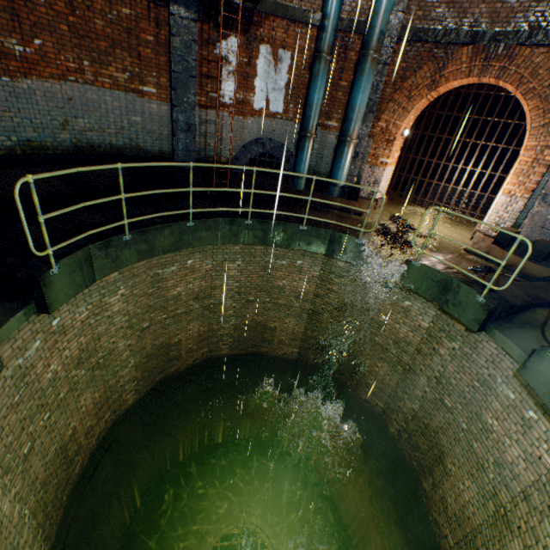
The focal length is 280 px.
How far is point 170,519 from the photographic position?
10086 millimetres

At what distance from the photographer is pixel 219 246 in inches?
287

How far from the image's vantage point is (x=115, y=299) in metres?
5.75

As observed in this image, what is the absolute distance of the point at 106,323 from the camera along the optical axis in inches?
226

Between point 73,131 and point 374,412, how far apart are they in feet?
37.0

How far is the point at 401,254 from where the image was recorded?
7.31m

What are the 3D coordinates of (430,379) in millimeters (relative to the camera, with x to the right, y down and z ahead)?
(3748, 2523, 6645)

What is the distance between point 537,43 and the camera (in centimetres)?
637

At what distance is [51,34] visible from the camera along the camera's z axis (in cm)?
573

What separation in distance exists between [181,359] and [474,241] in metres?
9.17

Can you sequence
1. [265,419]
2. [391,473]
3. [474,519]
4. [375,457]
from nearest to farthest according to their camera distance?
[474,519] < [391,473] < [375,457] < [265,419]

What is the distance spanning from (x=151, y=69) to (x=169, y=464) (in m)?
13.4

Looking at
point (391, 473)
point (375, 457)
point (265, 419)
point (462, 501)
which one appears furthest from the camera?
point (265, 419)

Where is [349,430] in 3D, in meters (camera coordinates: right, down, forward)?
(2.56, 5.35, 9.48)

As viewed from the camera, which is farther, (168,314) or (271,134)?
(271,134)

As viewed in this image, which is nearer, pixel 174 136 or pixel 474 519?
pixel 474 519

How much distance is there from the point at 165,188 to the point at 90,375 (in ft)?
16.2

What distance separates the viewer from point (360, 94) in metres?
7.97

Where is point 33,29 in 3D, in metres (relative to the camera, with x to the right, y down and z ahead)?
(-4.83, -4.92, 5.52)

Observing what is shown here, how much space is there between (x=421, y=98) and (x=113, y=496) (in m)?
14.4

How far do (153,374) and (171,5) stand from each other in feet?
31.2

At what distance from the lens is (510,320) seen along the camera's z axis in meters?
5.34

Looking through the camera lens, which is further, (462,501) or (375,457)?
(375,457)
